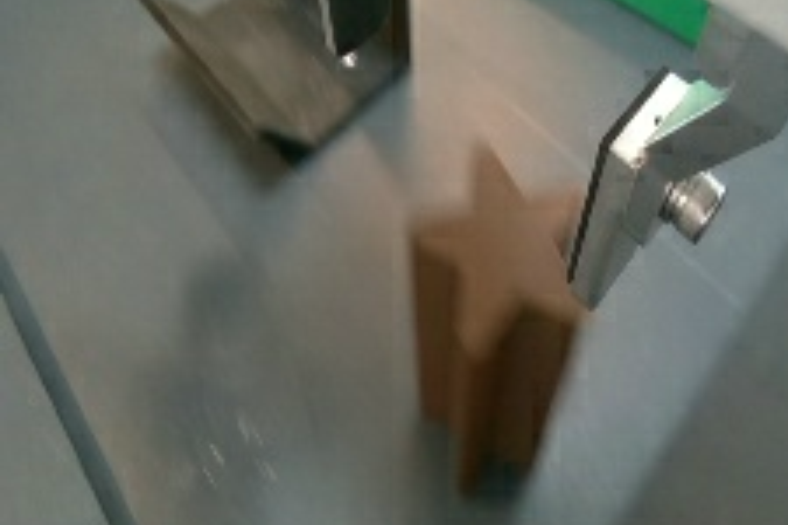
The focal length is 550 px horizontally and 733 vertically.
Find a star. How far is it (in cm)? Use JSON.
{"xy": [499, 316], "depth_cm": 14.6}
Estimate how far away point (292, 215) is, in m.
0.29
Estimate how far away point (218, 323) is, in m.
0.26
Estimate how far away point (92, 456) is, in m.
0.23
